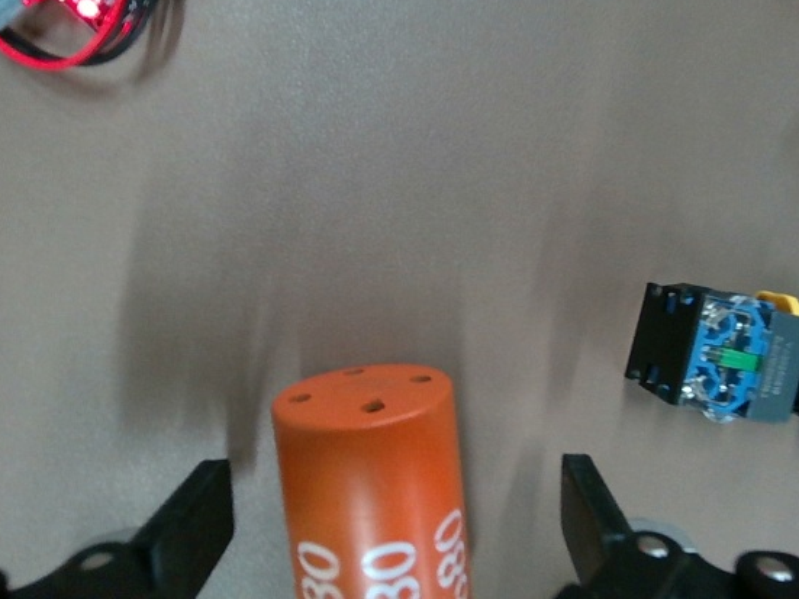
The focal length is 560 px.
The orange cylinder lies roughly five centimetres from the fingertips.
